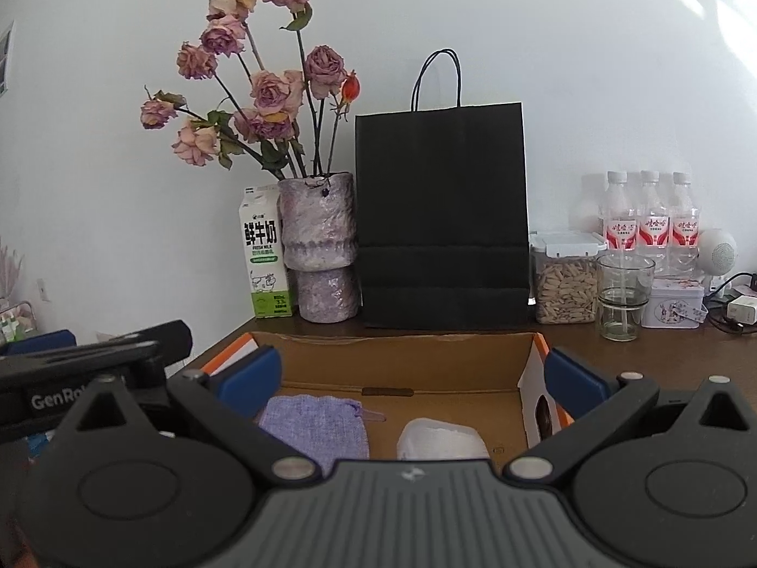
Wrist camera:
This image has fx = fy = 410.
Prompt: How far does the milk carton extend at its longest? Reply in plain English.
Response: That's around 0.233 m.

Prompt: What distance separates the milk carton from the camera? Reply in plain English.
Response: The depth is 0.661 m.

